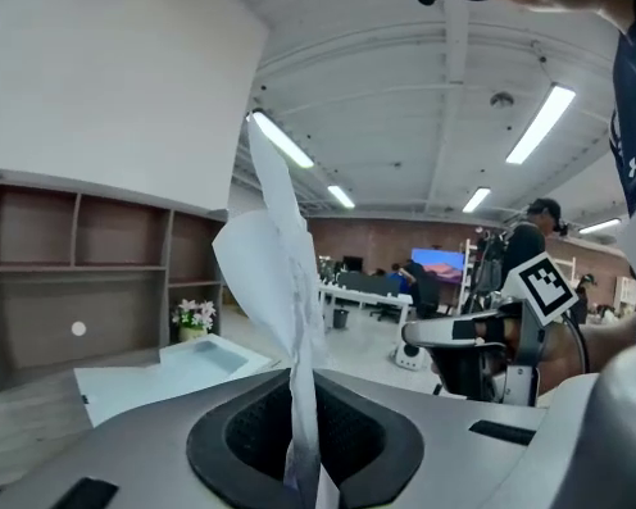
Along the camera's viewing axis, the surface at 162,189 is 24.0 in out.
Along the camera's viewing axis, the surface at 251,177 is 161.9 in out.
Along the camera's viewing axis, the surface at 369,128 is 91.4 in out.
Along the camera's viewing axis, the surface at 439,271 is 171.7 in out.
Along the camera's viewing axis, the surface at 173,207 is 22.3 in out.
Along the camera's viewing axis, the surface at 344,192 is 157.9 in out.
